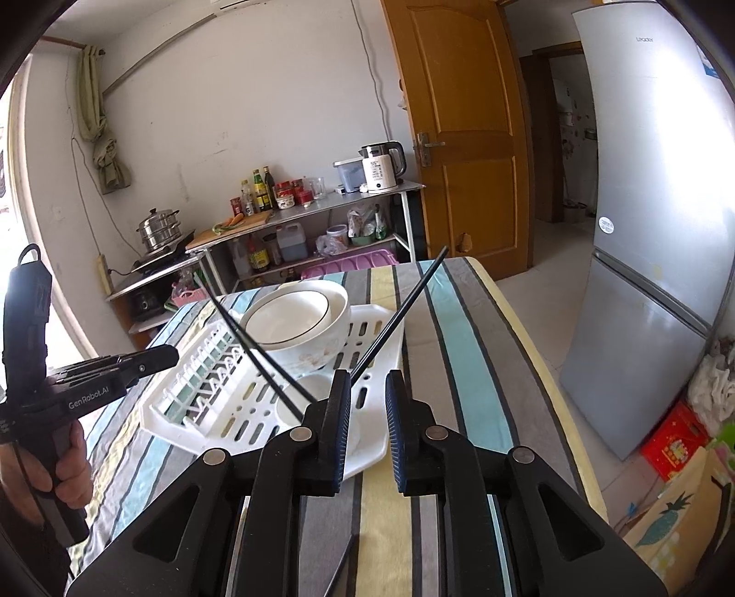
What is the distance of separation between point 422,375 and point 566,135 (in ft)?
11.553

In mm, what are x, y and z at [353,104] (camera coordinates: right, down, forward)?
(-68, -1220, 1377)

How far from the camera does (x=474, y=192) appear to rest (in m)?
1.434

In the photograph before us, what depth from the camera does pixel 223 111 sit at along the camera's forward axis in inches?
48.40

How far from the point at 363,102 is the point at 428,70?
0.482 m

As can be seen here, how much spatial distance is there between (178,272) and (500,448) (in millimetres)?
1631

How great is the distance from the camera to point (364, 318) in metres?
0.441

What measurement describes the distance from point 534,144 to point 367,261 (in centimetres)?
236.1

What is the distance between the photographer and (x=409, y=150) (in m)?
1.585

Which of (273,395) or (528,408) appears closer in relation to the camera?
(528,408)

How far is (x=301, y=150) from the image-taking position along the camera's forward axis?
146.0 centimetres

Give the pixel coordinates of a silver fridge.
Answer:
[652,256]

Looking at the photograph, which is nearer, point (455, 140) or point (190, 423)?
point (190, 423)

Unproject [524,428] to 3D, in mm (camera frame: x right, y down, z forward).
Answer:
(162, 123, 237)

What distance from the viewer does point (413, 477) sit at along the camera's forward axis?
0.217 feet

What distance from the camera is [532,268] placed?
1.822m

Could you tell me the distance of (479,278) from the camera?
0.491m

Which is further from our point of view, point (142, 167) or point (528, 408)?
point (142, 167)
